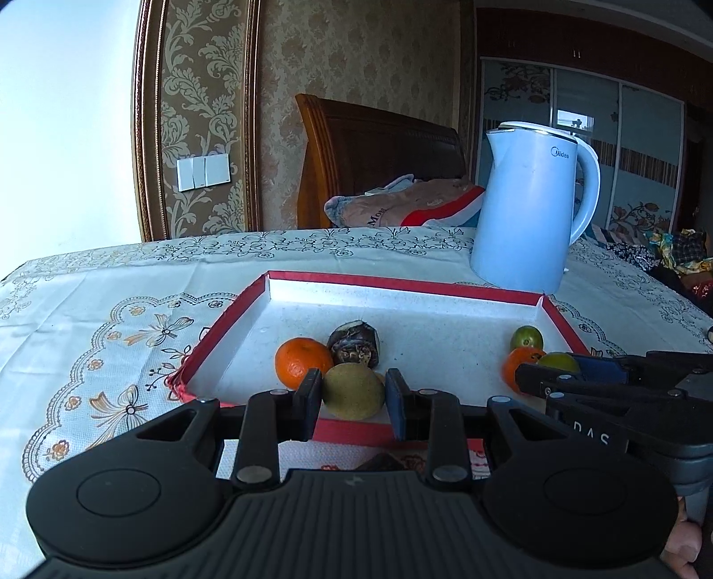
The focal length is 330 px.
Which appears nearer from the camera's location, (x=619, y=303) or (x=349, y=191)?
(x=619, y=303)

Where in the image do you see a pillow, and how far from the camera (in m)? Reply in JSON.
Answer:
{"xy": [401, 201], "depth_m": 1.268}

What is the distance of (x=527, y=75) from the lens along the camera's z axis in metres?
2.631

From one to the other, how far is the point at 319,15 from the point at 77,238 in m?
1.218

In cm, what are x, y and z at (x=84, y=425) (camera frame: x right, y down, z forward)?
(-20.9, 10.0, 18.2)

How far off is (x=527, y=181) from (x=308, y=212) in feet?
3.179

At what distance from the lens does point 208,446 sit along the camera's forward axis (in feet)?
0.251

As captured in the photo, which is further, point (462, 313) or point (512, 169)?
point (512, 169)

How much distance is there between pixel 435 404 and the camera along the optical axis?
9.3 cm

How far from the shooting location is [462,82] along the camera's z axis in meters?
2.307

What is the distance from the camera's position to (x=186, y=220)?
85.0 centimetres

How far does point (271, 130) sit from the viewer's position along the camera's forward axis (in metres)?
1.054

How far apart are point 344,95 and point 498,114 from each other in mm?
2612

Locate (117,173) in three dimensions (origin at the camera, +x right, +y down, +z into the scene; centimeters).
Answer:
(-59.7, -31.3, 65.0)

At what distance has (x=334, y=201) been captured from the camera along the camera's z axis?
117.2 cm

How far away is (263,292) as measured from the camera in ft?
1.140

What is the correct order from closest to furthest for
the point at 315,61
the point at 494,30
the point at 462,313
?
the point at 462,313 < the point at 315,61 < the point at 494,30

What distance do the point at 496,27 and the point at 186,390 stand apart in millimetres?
4156
